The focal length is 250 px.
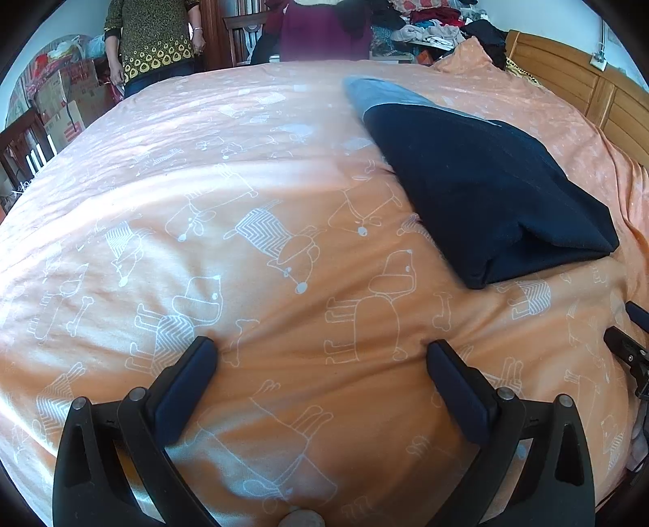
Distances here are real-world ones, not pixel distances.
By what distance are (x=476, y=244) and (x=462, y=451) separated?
92mm

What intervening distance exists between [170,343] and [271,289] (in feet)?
0.167

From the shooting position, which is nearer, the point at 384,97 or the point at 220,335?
the point at 220,335

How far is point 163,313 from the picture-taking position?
0.096m

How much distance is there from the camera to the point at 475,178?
0.408ft

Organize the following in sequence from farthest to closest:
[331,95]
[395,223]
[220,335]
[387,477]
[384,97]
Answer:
[331,95], [384,97], [395,223], [220,335], [387,477]

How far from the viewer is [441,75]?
0.656 m

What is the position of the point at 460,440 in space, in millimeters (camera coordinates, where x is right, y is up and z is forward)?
(53, -65, 69)

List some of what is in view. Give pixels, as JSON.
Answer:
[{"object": "wooden headboard", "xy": [575, 85]}]

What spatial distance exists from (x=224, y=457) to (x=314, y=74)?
0.684m

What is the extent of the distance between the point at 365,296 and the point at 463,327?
0.047 metres

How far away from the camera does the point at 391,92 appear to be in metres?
0.255

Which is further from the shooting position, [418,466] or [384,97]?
[384,97]

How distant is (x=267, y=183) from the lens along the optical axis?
15.2 cm

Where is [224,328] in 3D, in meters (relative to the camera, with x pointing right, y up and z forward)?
(-0.040, -0.024, 0.095)

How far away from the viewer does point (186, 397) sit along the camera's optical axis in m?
0.070

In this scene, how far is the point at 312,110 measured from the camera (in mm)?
265

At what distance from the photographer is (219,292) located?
0.340 ft
